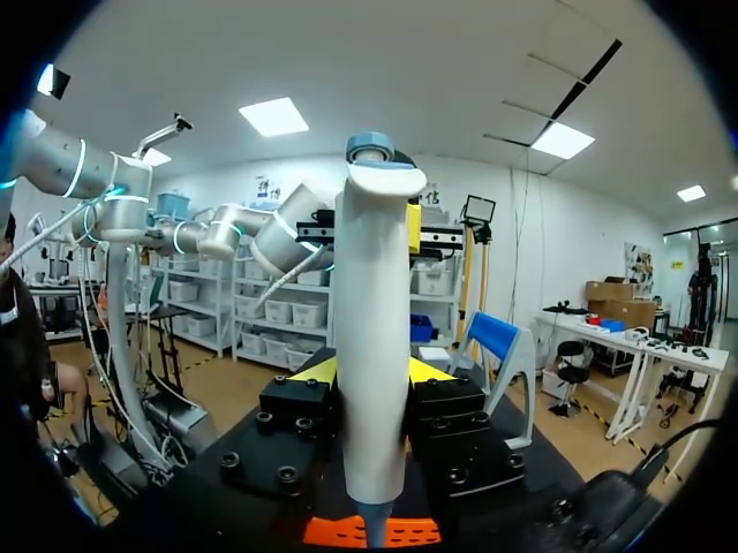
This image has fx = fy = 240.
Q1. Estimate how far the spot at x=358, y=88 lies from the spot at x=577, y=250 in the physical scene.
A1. 3332 mm

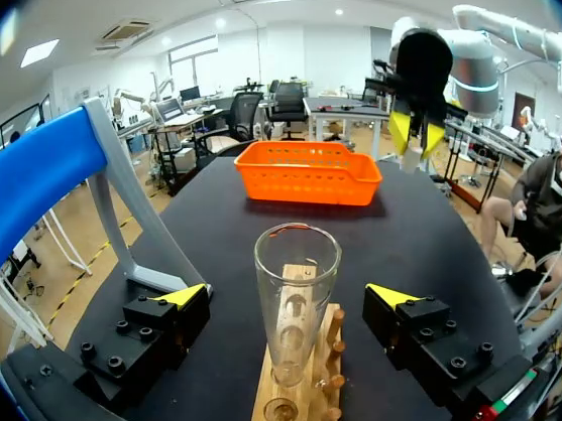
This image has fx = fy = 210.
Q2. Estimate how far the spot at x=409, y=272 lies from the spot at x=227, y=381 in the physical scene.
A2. 286 mm

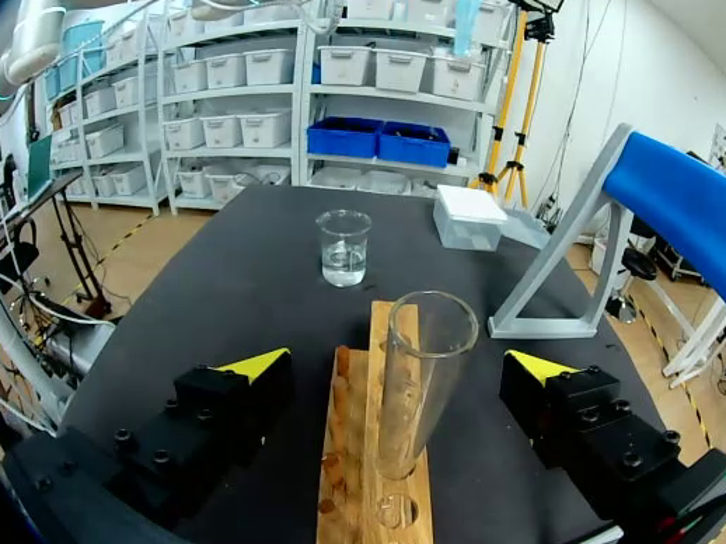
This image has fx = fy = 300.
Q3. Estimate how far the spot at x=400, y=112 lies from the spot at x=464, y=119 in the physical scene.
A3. 490 mm

